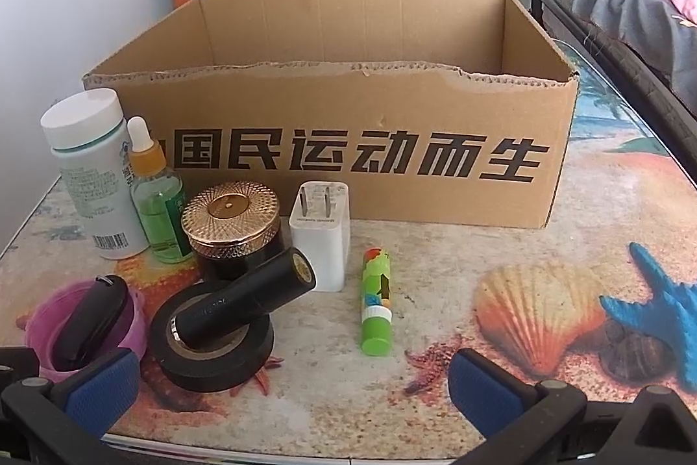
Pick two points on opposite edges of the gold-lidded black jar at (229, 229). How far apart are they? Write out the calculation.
Physical size ≈ 5.3 cm
Edges: (191, 246), (279, 209)
Apparent size = √((279 − 191)² + (246 − 209)²) = 95 px
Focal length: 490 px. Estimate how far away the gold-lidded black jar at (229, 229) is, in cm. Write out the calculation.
Depth = focal length × physical size / apparent size = 490 × 5.3 / 95 = 27.3 cm
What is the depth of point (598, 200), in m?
0.313
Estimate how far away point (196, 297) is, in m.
0.267
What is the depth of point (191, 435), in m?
0.218
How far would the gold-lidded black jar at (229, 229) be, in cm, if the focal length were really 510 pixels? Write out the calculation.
Depth = focal length × physical size / apparent size = 510 × 5.3 / 95 = 28.5 cm
